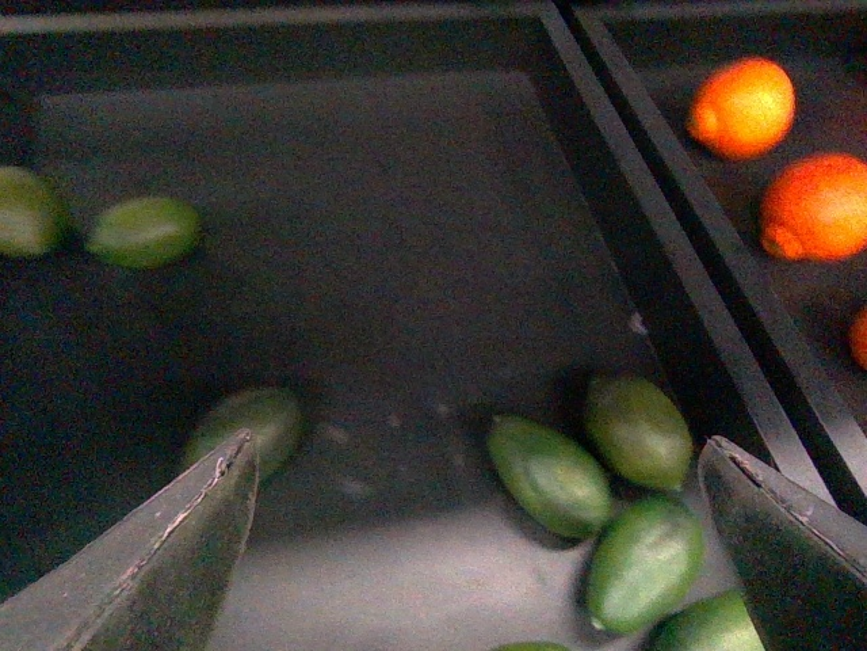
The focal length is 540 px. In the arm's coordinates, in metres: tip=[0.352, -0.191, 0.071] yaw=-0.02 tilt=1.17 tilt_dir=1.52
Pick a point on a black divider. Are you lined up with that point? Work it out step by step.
Black divider: pixel (676, 271)
Spot straight below the gripper: (407, 643)
Offset right in the image ≈ 0.192 m
Offset up in the image ≈ 0.245 m
Image right, in the arm's axes = (cos(yaw), sin(yaw)) = (cos(-0.02), sin(-0.02)) = (1.000, -0.020)
Image up, in the arm's axes = (-sin(yaw), cos(yaw)) = (0.020, 1.000)
Move = offset right · image right + offset up · image up = 0.192 · (1.000, -0.020) + 0.245 · (0.020, 1.000) = (0.197, 0.241) m
New position = tip + move = (0.352, -0.191) + (0.197, 0.241) = (0.549, 0.050) m
Length of the move = √(0.197² + 0.241²) = 0.311 m
Lined up (within 0.02 m)? 0.311 ≥ 0.02, so no
